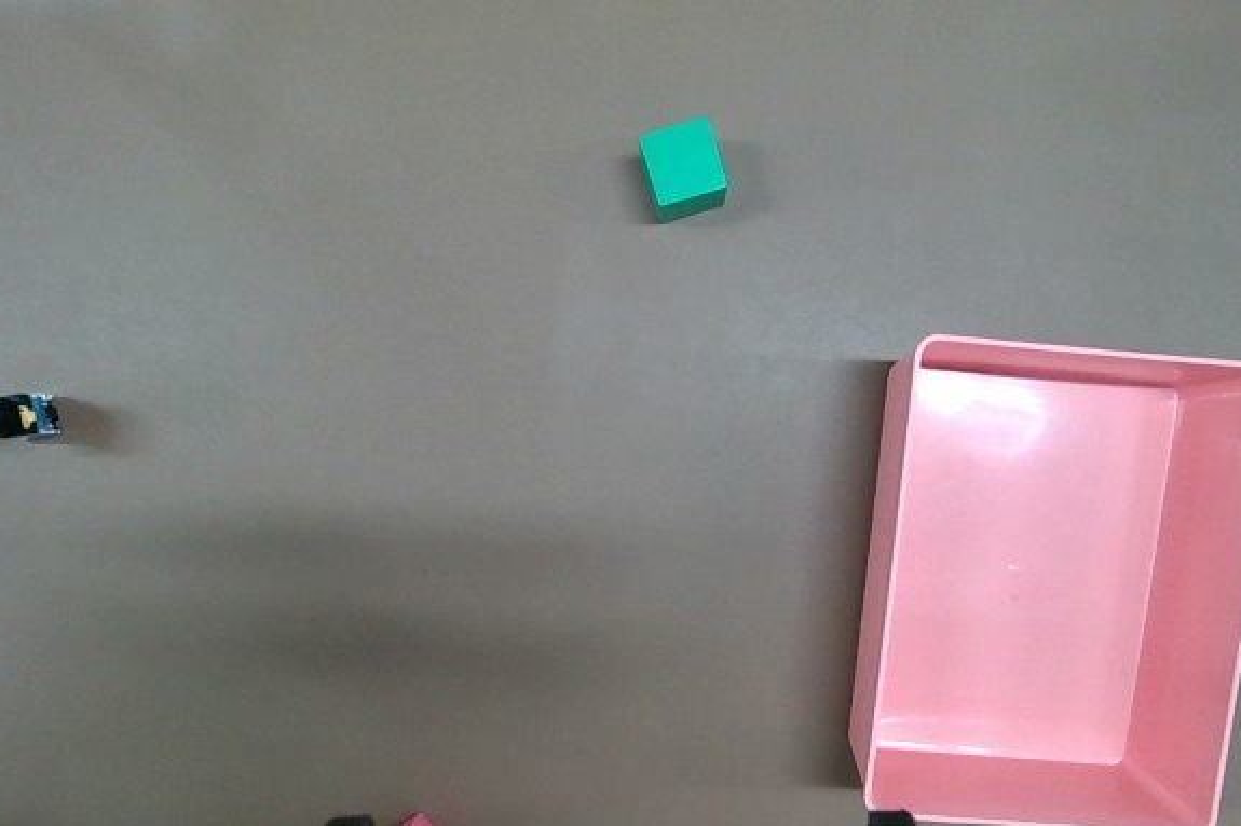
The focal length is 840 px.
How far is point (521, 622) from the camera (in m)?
0.65
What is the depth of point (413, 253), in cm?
61.0
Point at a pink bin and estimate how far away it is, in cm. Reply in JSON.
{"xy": [1073, 494], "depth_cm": 63.5}
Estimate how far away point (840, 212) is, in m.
0.61
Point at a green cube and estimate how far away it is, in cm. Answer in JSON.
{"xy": [680, 152], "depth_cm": 55.4}
